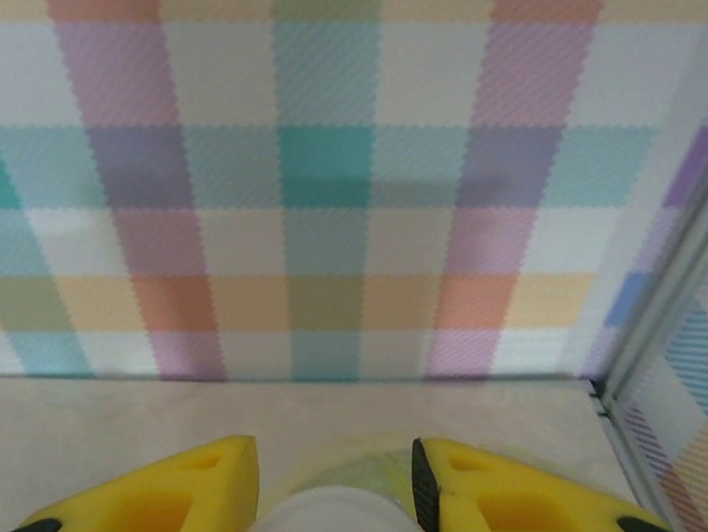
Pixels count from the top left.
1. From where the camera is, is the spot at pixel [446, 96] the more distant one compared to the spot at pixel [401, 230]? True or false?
False
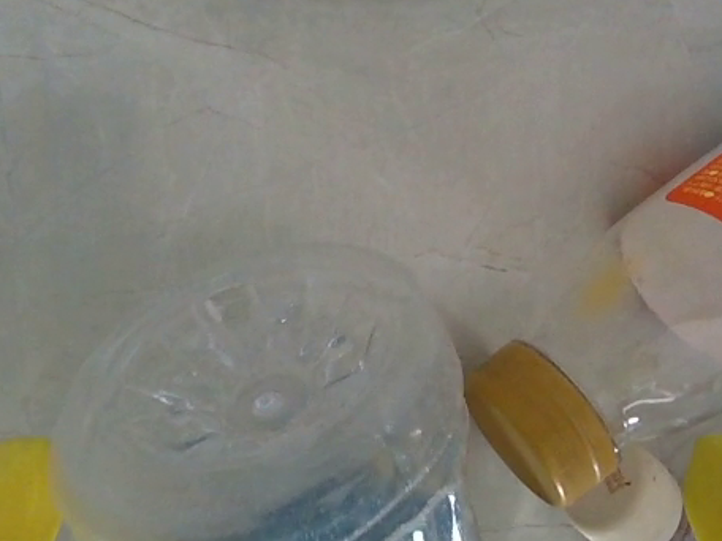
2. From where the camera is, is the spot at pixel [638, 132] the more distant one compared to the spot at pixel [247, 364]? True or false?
True
